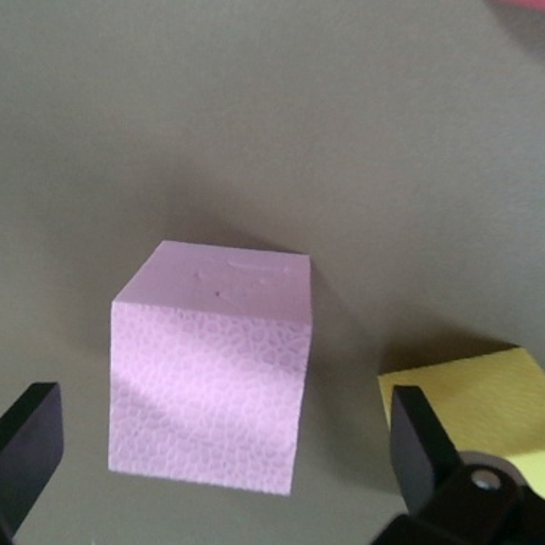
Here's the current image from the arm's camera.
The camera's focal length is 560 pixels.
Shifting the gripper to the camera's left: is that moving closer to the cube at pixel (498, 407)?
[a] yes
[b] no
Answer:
[b] no
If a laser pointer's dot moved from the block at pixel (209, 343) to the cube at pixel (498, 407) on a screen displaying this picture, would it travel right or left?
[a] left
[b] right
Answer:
[b] right
